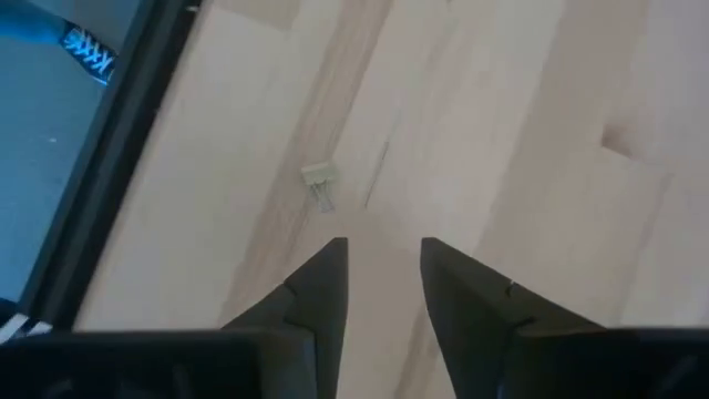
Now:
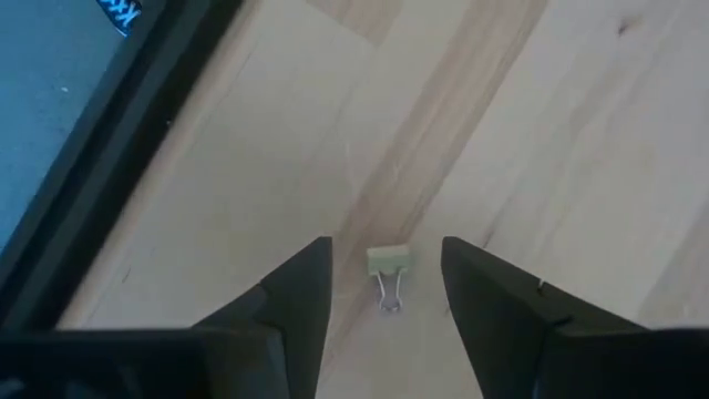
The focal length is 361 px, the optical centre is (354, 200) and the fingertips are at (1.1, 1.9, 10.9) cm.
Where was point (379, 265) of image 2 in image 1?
[313, 179]
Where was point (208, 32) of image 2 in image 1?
[172, 51]
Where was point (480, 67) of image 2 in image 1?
[357, 41]
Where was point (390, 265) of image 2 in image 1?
[320, 177]
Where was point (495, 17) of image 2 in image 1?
[362, 6]
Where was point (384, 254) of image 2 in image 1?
[314, 170]
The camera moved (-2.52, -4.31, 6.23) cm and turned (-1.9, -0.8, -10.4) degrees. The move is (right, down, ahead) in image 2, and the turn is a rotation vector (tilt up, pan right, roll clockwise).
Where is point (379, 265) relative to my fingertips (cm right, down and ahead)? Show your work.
In image 1: (313, 179)
Lens distortion: small
With the camera's turn undone = (313, 179) rotated by (1.9, 0.8, 10.4) degrees = (324, 160)
Parallax in y = 160 - 265 = -105 px
Pixels from centre = 160 - 200 = -40 px
Depth = (focal length * move down - pixels from centre * move ahead) / parallax = (361 * (-4.31) - (-40) * 6.23) / (-105) = (-1555.91 - (-249.2)) / (-105) = -1306.71 / (-105) = 12.4 cm
Right of the camera = (x - centre x) * depth / focal length = (379 - 354) * 12.4 / 361 = 0.9 cm
Down from the camera = (y - centre y) * depth / focal length = (265 - 200) * 12.4 / 361 = 2.2 cm
From the fingertips = (right, down, depth) - fingertips = (0.9, 2.2, 12.4) - (1.1, 1.9, 10.9) = (-0.2, 0.3, 1.5) cm
Between the fingers? maybe
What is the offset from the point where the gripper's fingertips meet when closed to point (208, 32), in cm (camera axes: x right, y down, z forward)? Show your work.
In image 1: (172, 51)
Lens distortion: small, but the point shifts too little to triangulate reliably
Depth by eye ~ 11.8 cm
Right of the camera = (x - centre x) * depth / focal length = (208 - 354) * 11.8 / 361 = -4.8 cm
Down from the camera = (y - centre y) * depth / focal length = (32 - 200) * 11.8 / 361 = -5.5 cm
From the fingertips = (right, down, depth) - fingertips = (-4.8, -5.5, 11.8) - (1.1, 1.9, 10.9) = (-5.9, -7.4, 0.9) cm
Between the fingers? no
